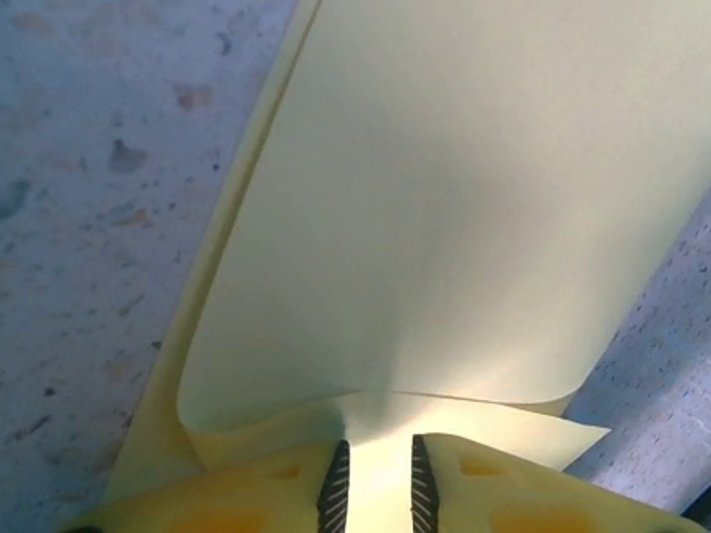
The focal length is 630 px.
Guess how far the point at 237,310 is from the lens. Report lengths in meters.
0.069 m
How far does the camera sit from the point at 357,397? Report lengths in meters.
0.092 m
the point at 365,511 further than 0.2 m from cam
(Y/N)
N
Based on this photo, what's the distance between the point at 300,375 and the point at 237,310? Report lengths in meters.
0.017 m
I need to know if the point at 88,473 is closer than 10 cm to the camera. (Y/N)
Y
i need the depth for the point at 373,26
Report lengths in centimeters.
6.1 cm
